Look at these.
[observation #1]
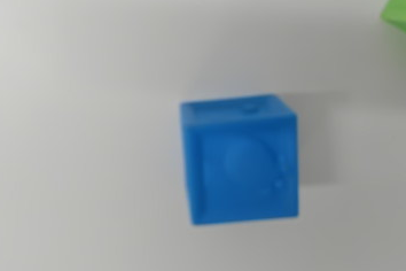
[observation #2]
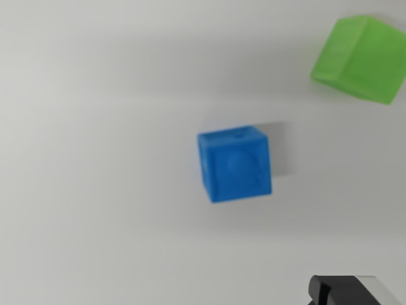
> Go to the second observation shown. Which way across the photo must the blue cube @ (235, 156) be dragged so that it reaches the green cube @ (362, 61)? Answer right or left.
right
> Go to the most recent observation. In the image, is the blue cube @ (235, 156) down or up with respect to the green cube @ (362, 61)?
down
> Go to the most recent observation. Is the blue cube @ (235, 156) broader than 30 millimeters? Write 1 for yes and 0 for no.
1
